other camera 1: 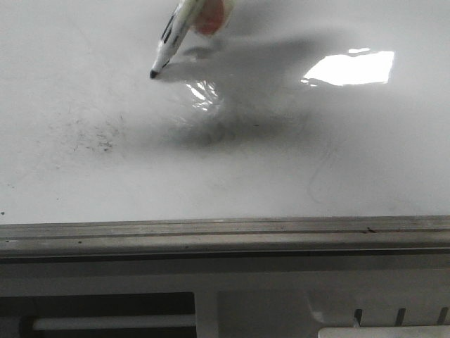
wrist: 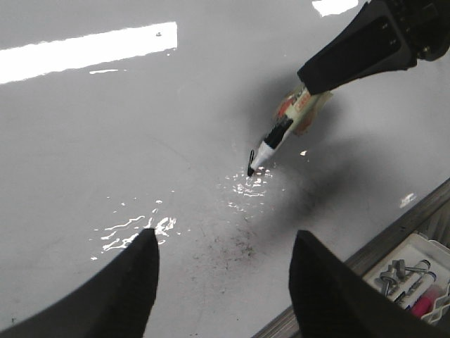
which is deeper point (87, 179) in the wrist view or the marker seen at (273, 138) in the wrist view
marker seen at (273, 138) in the wrist view
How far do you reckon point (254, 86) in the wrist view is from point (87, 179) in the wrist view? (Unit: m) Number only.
0.168
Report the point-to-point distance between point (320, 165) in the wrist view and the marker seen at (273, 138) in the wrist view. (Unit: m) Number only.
0.077
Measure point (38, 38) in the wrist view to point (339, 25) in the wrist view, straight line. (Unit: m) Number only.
0.320
